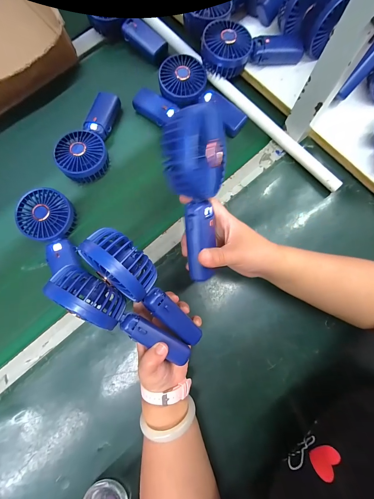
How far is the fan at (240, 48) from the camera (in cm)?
43.7
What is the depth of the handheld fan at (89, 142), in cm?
43.0
